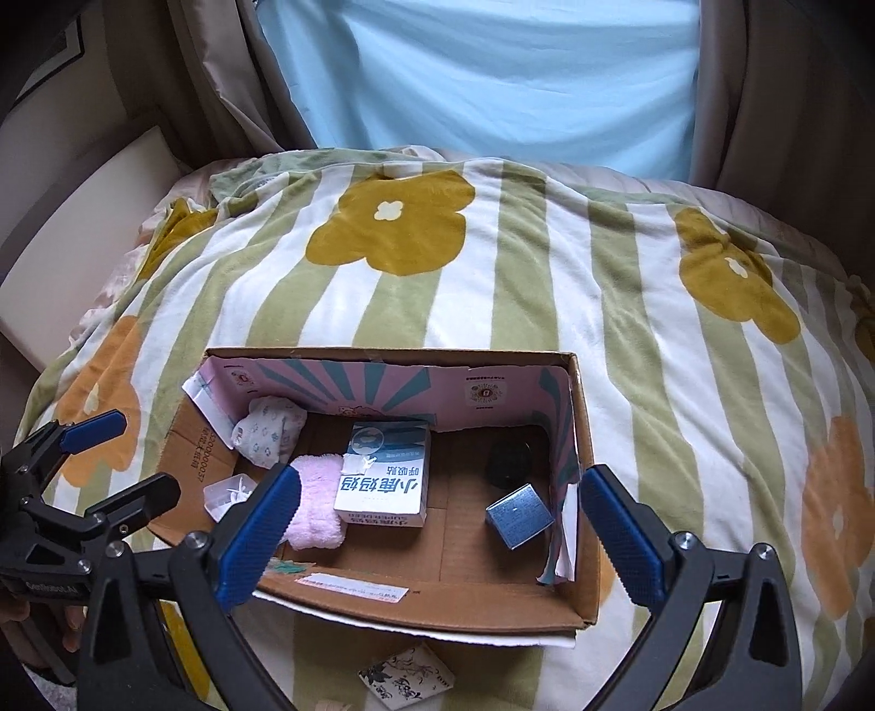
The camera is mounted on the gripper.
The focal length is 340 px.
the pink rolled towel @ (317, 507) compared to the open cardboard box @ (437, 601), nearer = open cardboard box
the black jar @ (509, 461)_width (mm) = 37
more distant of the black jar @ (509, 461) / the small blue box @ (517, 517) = black jar
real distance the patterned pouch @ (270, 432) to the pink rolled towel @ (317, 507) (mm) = 82
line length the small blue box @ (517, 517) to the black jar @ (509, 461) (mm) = 55
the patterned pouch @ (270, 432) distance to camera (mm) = 265
